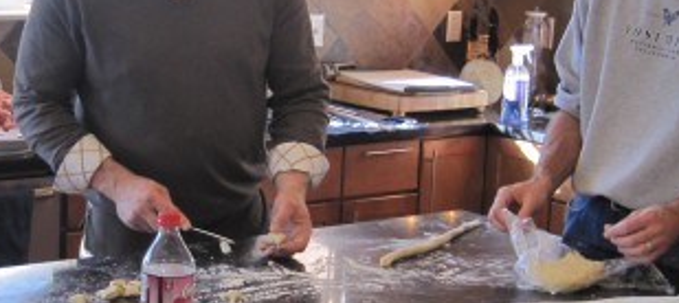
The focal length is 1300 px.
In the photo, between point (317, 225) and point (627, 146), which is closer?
point (627, 146)

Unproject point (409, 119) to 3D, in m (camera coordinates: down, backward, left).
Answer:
(-0.10, -4.24, -0.23)

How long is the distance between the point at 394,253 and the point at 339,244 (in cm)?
12

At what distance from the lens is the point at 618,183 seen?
2559mm

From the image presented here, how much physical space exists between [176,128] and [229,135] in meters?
0.11

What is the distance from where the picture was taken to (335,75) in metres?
4.47

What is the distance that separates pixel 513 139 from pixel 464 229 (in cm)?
177

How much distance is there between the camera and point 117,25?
2.53 metres

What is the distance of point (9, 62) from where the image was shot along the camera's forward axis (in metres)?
3.99

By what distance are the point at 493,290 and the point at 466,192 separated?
2146 mm

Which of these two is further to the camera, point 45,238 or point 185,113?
point 45,238

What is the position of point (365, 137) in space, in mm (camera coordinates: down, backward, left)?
(-44, -4033, -81)

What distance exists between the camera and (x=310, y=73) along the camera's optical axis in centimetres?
268

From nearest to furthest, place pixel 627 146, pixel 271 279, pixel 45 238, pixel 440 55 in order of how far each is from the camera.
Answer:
pixel 271 279
pixel 627 146
pixel 45 238
pixel 440 55

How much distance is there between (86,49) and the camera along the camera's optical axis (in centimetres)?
255

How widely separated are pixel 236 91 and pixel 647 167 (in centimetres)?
82

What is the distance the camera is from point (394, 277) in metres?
2.26

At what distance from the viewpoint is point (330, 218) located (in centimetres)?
406

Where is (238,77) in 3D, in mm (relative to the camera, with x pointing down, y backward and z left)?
(-147, -2600, 202)

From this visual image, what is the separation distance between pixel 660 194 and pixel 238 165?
0.83 meters

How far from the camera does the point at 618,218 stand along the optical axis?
2.57 metres

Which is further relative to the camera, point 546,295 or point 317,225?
point 317,225

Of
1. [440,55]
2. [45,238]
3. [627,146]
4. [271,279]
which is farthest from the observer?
[440,55]
